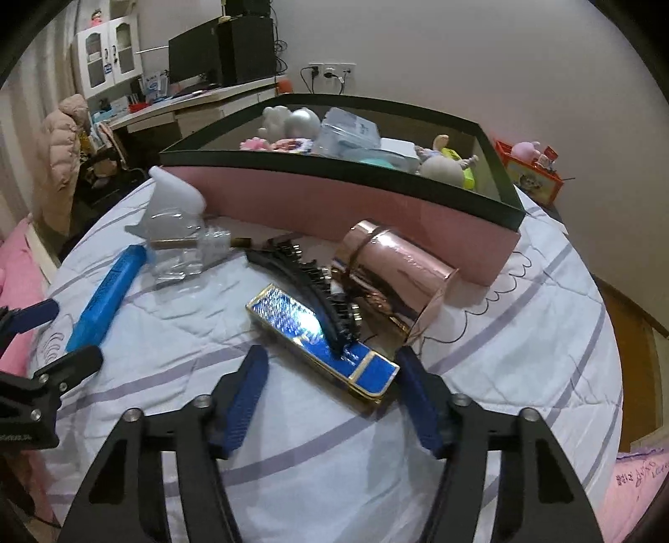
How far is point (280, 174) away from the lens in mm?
144

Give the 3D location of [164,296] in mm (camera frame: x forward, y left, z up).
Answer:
(139, 104, -6)

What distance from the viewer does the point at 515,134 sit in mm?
795

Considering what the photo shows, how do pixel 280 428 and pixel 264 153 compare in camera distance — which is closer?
pixel 280 428

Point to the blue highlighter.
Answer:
[106,292]

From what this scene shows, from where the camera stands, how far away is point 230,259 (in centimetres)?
15.9

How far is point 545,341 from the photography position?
0.113 m

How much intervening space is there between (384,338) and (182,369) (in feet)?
0.340

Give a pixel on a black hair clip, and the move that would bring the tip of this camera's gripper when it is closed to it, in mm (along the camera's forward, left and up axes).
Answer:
(305, 284), offset (-2, 13, 37)

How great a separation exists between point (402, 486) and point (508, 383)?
7.4cm

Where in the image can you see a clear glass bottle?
(188,250)

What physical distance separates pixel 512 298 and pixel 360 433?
12.4 cm

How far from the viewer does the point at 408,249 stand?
0.109 meters

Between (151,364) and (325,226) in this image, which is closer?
(151,364)

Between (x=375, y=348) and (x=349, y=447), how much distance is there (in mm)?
49

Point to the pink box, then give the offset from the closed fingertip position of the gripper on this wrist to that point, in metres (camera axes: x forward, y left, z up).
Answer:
(376, 213), offset (0.011, -0.025, 0.078)

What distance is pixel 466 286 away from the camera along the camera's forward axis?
143mm

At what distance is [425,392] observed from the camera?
0.081m

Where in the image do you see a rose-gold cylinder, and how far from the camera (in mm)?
[397, 272], 105 mm

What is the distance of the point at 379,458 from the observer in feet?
0.286

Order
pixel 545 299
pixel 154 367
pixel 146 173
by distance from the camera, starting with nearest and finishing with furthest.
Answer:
pixel 154 367, pixel 545 299, pixel 146 173

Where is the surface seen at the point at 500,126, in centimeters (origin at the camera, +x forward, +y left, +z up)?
(80.8, -78.0, 72.8)
